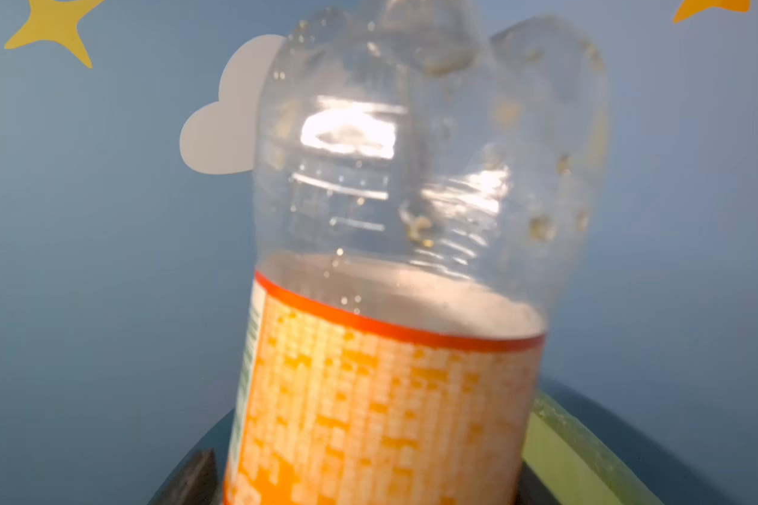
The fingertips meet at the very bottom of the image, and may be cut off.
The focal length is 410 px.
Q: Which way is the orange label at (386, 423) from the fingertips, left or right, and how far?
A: right: 0.8 cm
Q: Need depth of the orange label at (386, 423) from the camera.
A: approximately 5.8 cm
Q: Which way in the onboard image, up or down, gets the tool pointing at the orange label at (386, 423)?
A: up
